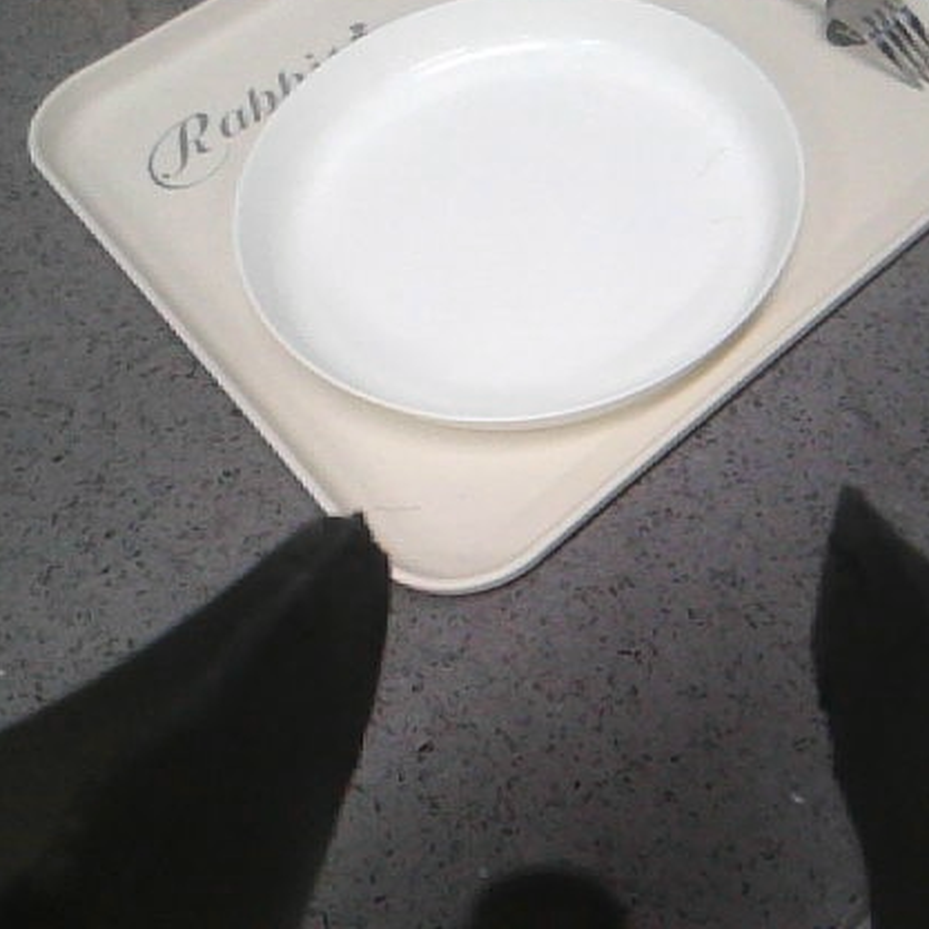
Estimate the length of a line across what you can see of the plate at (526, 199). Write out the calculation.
True span ~ 18.1 cm
Edges: (237, 208), (800, 208)
Span in pixels = 800 - 237 = 563 px
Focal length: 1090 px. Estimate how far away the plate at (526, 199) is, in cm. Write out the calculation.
Depth = focal length * true span / span in pixels = 1090 * 18.1 / 563 = 35.0 cm
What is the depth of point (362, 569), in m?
0.11
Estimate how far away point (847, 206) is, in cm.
36.2
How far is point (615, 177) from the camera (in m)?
0.37
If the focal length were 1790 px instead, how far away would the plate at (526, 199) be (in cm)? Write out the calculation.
Depth = focal length * true span / span in pixels = 1790 * 18.1 / 563 = 57.5 cm
